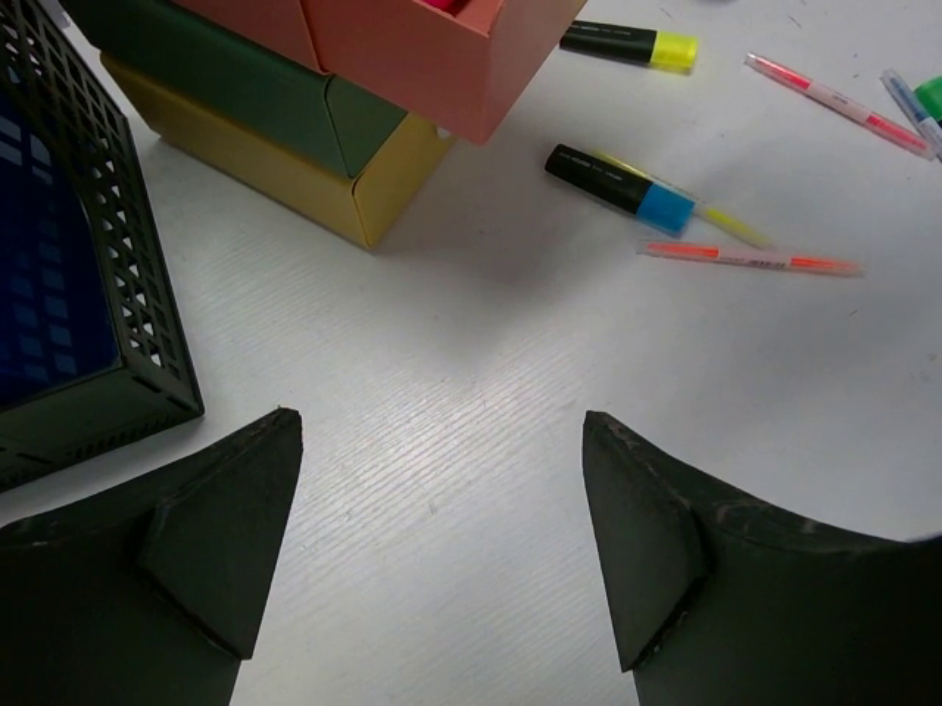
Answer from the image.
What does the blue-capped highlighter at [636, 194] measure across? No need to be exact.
Around 1 inch.

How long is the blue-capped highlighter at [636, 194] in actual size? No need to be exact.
Around 4 inches.

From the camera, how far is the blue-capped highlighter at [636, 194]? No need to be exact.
Around 15 inches.

